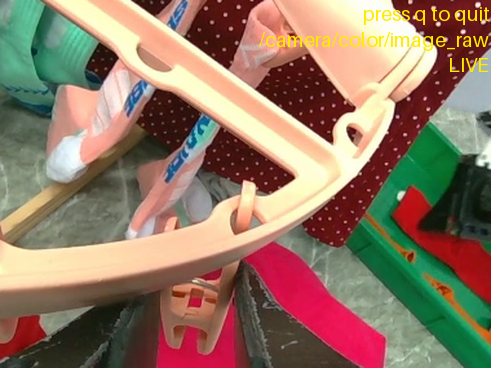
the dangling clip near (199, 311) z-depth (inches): 6
